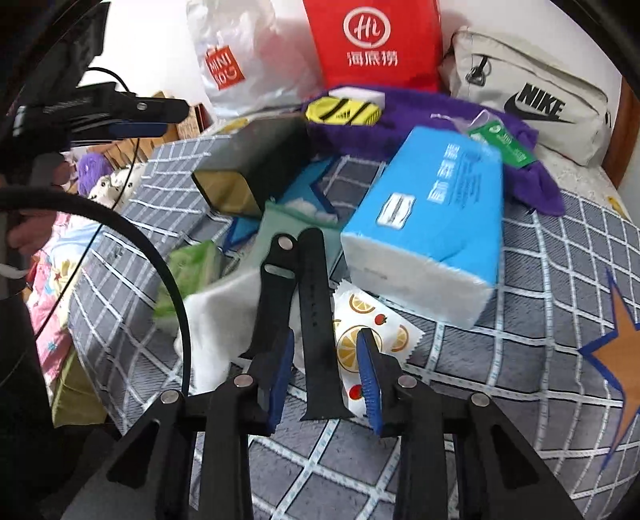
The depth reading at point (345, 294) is 16.2 centimeters.
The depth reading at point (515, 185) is 17.6 centimeters.
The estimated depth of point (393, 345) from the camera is 14.1 centimeters.
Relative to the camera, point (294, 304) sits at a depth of 15.9 centimeters.
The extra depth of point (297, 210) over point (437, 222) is 7.6 centimeters.
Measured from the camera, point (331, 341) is 14.7 centimeters away.
